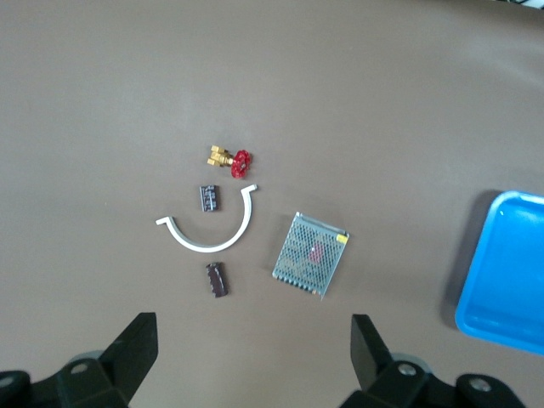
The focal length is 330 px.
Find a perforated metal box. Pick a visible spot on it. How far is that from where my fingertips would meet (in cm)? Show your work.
Where the fingertips would meet: at (254, 332), depth ≈ 16.4 cm
Perforated metal box: at (314, 246), depth ≈ 57.7 cm
Forward = object depth − fingertip depth = 57.7 − 16.4 = 41.3 cm
Right of the fingertips ≈ 8.1 cm
Down from the fingertips ≈ 0.5 cm
Distance = √(forward² + right² + down²) = √(41.3² + 8.1² + 0.5²) = 42.1 cm
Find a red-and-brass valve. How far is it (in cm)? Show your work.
Position in the image: (219, 156)
Edge pixels: (210, 154), (248, 166)
Span in pixels = √((248 − 210)² + (166 − 154)²) = 40 px
Actual span ≈ 7.3 cm
Distance from the camera = focal length × actual span / span in pixels = 330 × 7.3 / 40 = 60.2 cm
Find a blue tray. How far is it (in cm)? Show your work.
Position in the image: (501, 303)
Edge pixels: (499, 195), (499, 342)
Span in pixels = 342 − 195 = 147 px
Actual span ≈ 26.1 cm
Distance from the camera = focal length × actual span / span in pixels = 330 × 26.1 / 147 = 58.6 cm
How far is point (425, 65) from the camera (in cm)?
56.8
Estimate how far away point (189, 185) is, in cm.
62.5
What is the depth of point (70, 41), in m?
0.615
